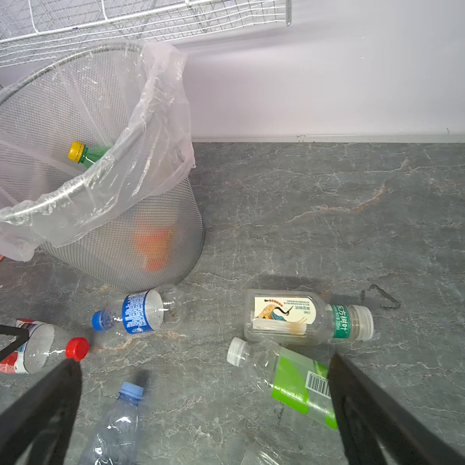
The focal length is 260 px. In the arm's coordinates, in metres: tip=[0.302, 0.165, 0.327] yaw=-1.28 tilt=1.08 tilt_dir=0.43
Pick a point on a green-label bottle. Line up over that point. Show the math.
Green-label bottle: pixel (297, 378)
Spot straight below the gripper: (260, 401)
Gap right in the picture ≈ 0.050 m
Gap up in the picture ≈ 0.020 m
Picture right, in the arm's axes = (cos(yaw), sin(yaw)) = (cos(-1.28), sin(-1.28)) = (0.287, -0.958)
Picture up, in the arm's axes = (-sin(yaw), cos(yaw)) = (0.958, 0.287)
Move = gap right * picture right + gap up * picture up = 0.050 * (0.287, -0.958) + 0.020 * (0.958, 0.287) = (0.034, -0.042) m
New position = tip + move = (0.302, 0.165) + (0.034, -0.042) = (0.336, 0.123) m
Distance to move = sqrt(0.034^2 + (-0.042)^2) = 0.054 m
Lined up before moving (within 0.02 m)? 0.054 >= 0.02, so no
